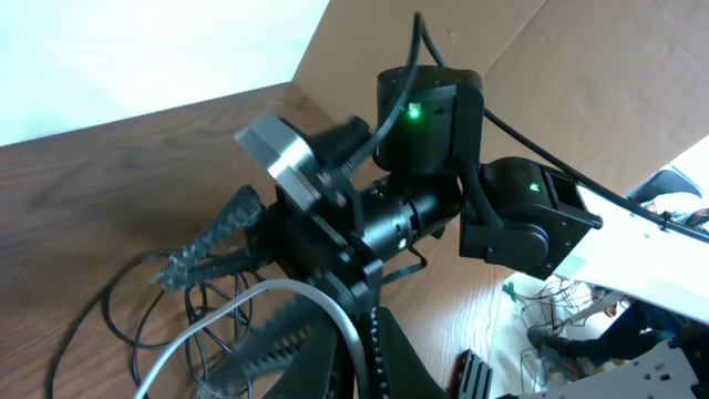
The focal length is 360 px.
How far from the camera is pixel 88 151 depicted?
0.546 meters

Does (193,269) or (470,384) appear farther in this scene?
(470,384)

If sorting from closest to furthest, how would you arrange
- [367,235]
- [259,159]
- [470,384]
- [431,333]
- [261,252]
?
[259,159] → [367,235] → [261,252] → [470,384] → [431,333]

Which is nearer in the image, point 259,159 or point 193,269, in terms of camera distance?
point 259,159

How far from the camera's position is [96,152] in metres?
0.553

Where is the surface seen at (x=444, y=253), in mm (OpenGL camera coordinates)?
(214, -130, -881)

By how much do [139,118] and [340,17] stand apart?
52.3cm

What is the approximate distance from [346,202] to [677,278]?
23.2cm

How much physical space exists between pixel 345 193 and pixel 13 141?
0.556m

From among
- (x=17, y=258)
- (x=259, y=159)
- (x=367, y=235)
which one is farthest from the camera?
(x=17, y=258)

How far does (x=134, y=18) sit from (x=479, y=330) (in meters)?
0.826

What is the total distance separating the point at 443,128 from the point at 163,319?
42.5 cm

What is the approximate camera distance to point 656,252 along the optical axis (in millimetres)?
235

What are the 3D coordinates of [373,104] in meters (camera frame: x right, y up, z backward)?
(0.044, 0.249, -0.943)

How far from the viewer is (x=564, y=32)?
71.2 cm

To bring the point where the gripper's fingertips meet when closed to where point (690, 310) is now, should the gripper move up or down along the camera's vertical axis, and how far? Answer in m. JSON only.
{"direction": "down", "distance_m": 0.045}

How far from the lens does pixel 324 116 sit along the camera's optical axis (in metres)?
0.995

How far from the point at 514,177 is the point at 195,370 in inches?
16.54

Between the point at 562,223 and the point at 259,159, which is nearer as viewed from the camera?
the point at 259,159

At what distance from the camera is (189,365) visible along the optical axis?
1.415 ft

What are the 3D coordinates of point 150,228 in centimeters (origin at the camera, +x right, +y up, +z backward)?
(-30.0, -4.2, -51.9)

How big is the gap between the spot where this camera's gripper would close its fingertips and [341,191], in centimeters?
11.1

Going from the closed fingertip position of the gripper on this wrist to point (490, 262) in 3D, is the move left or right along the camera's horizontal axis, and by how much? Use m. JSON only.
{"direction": "right", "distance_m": 0.091}

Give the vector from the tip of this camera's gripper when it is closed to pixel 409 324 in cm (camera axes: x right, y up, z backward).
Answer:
(9.8, -19.7, -57.3)

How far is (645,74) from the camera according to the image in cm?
68.8

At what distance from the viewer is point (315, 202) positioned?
188mm

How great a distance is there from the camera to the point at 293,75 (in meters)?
1.008
